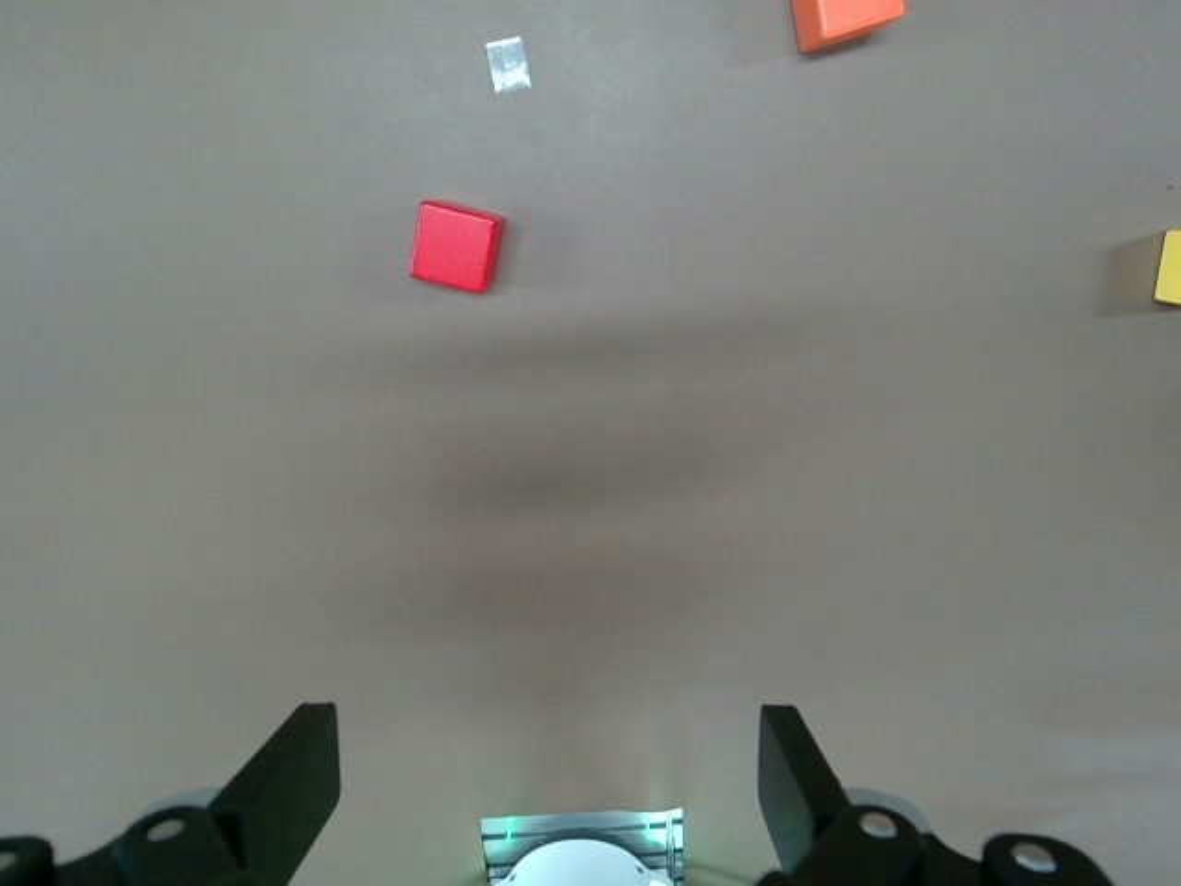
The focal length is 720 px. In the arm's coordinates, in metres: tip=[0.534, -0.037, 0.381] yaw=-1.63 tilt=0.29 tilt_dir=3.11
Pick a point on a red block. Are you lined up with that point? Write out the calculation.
Red block: at (456, 239)
Where the gripper would land: (576, 341)
Offset right in the image ≈ -0.073 m
Offset up in the image ≈ 0.079 m
Image right, in the arm's axes = (cos(yaw), sin(yaw)) = (cos(-1.63), sin(-1.63)) = (-0.059, -0.998)
Image up, in the arm's axes = (-sin(yaw), cos(yaw)) = (0.998, -0.059)
Move = offset right × image right + offset up × image up = -0.073 × (-0.059, -0.998) + 0.079 × (0.998, -0.059) = (0.083, 0.068) m
Target = tip + move = (0.534, -0.037) + (0.083, 0.068) = (0.617, 0.031) m
Distance to move = √(0.083² + 0.068²) = 0.107 m
Lined up (within 0.02 m)? 0.107 ≥ 0.02, so no
